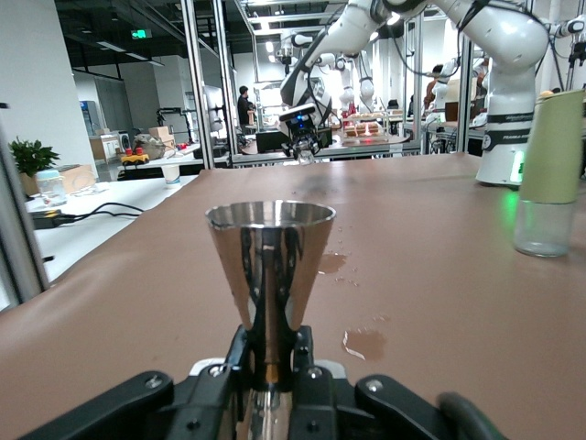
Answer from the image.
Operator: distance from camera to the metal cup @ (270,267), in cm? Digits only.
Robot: 11.0
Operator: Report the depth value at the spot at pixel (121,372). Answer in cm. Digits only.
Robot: 35.5
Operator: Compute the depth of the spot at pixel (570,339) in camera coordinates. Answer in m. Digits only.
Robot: 0.351
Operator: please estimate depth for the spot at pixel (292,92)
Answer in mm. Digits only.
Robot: 1164
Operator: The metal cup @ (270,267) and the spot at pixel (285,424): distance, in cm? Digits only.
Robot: 6.3
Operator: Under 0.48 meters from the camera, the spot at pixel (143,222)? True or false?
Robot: False
